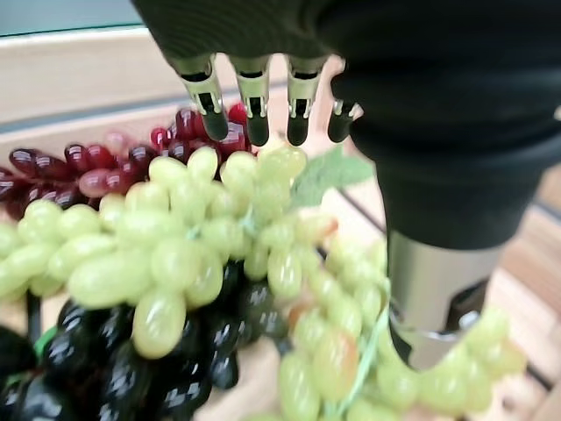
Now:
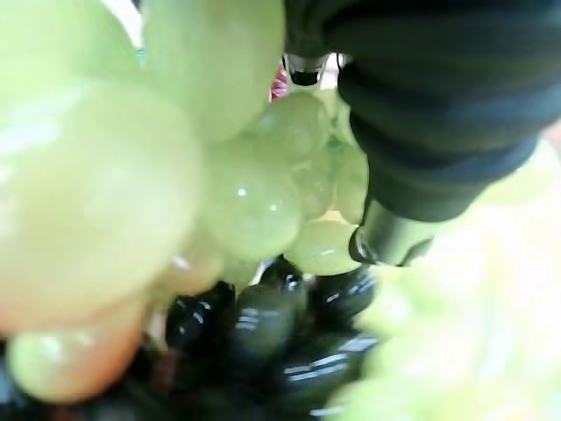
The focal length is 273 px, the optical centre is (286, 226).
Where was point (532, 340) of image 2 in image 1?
hidden
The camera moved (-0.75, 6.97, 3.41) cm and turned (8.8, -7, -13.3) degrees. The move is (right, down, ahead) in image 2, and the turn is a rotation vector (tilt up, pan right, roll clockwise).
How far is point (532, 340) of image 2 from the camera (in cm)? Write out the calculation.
Same point in image 1: hidden, so can't triangulate
Estimated depth ≈ 15.4 cm
